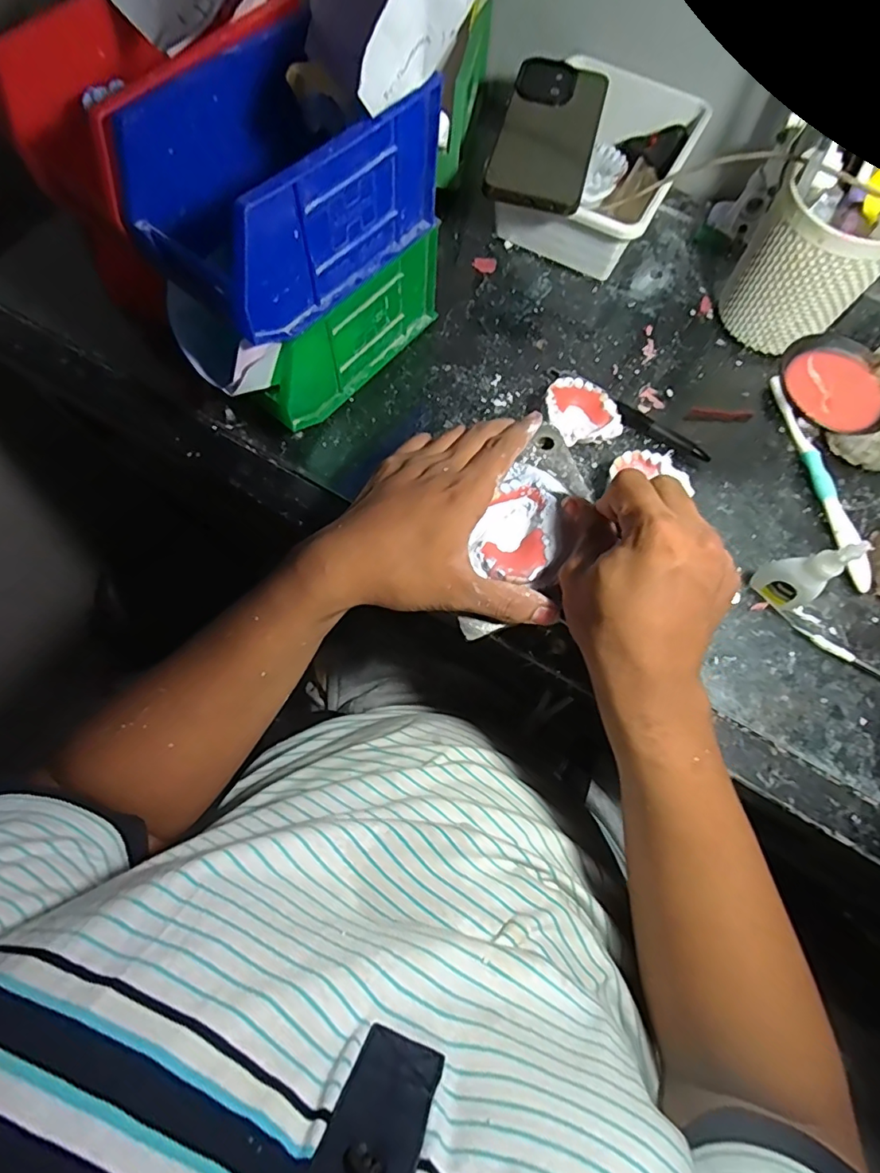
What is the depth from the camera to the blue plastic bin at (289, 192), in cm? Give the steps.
Edge pixels: (171, 280), (435, 75)
Real size across the view ≈ 20.3 cm
Size in pixels = √((435 - 171)² + (280 - 75)²) = 334 px
Focal length ≈ 520 px
Distance = focal length · real size / size in pixels = 520 · 20.3 / 334 = 31.6 cm
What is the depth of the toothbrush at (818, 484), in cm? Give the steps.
Edge pixels: (777, 376), (869, 591)
Real size across the view ≈ 18.2 cm
Size in pixels = √((869 - 777)² + (591 - 376)²) = 234 px
Distance = focal length · real size / size in pixels = 520 · 18.2 / 234 = 40.4 cm
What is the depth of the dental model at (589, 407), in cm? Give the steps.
Edge pixels: (547, 414), (621, 414)
Real size across the view ≈ 5.8 cm
Size in pixels = 621 - 547 = 74 px
Distance = focal length · real size / size in pixels = 520 · 5.8 / 74 = 40.8 cm
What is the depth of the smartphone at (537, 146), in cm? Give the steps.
Edge pixels: (563, 61), (527, 208)
Real size across the view ≈ 12.6 cm
Size in pixels = √((563 - 527)² + (208 - 61)²) = 151 px
Distance = focal length · real size / size in pixels = 520 · 12.6 / 151 = 43.4 cm
